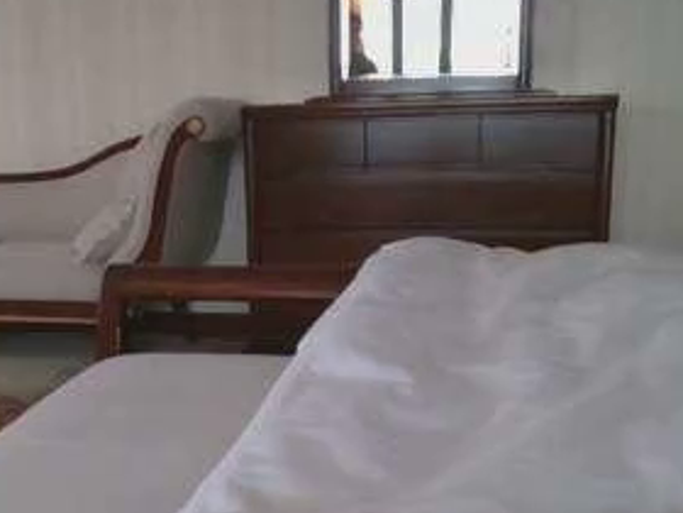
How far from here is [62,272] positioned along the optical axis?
3.056 meters

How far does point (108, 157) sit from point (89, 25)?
50.2 centimetres

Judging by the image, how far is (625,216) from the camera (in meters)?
3.570

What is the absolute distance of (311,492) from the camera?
0.548 m

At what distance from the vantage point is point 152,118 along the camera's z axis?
3.718 m

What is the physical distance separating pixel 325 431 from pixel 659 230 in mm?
3132

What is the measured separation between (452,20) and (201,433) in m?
2.565

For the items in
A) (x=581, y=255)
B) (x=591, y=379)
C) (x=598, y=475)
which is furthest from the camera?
(x=581, y=255)

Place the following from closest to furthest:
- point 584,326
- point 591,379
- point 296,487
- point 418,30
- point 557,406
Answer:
point 296,487 → point 557,406 → point 591,379 → point 584,326 → point 418,30

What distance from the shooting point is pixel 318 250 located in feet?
10.541

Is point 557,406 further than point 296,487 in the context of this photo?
Yes

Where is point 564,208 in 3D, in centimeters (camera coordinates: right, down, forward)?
(68.8, -14.0, 311.5)

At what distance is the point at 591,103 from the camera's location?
3.073 meters

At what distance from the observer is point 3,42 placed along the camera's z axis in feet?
12.255

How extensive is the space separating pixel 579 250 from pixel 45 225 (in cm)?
262.8

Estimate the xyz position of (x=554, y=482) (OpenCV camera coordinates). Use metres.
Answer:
(0.131, 0.140, 0.598)

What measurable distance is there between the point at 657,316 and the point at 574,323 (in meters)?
0.087

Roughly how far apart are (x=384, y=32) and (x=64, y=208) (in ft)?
4.424

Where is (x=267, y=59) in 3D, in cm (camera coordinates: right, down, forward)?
(-28.0, -71.6, 363.5)

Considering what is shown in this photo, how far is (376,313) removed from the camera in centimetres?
104.5

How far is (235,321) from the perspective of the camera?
147.64 inches

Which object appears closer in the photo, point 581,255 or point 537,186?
point 581,255

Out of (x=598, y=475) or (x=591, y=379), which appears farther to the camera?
(x=591, y=379)
